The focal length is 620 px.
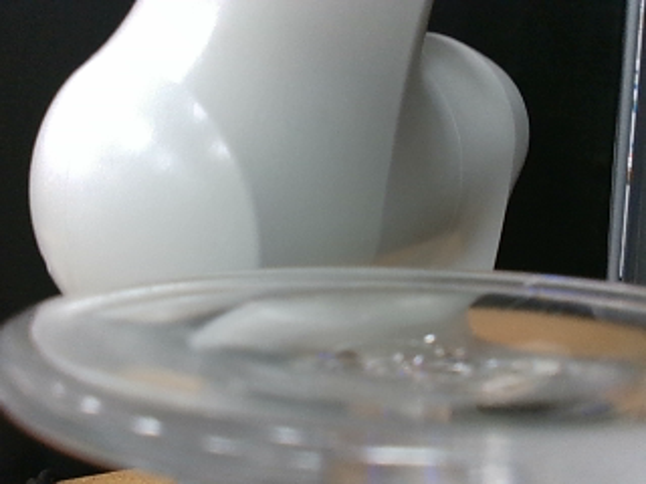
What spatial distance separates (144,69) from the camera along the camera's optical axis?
18.1 cm

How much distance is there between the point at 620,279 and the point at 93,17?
0.63 metres

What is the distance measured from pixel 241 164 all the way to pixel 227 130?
0.01 metres

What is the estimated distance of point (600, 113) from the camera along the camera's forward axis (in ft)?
2.23

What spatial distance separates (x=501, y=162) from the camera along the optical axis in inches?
10.57

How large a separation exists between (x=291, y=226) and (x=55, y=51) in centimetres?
41.5

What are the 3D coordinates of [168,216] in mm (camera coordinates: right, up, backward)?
(-48, 7, -181)

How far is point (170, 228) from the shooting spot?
182 millimetres

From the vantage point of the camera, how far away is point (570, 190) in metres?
0.69

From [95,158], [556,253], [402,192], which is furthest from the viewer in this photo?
[556,253]

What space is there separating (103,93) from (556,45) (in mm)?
572

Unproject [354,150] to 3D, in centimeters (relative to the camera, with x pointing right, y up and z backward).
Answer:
(0.7, 2.9, -19.9)

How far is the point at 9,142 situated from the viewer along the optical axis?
0.52 meters

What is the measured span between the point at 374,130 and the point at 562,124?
0.53 m

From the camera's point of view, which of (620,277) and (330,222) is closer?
(330,222)

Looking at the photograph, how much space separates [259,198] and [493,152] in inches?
4.79

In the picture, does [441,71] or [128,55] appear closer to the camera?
[128,55]

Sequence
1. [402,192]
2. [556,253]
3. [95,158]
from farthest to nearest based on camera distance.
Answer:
[556,253] > [402,192] > [95,158]

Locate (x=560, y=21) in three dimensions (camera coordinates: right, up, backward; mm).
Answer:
(232, 226, -638)

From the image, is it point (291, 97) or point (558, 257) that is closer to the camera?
point (291, 97)

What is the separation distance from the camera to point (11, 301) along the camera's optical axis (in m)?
0.55

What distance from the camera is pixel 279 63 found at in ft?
0.61

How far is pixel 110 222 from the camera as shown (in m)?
0.18
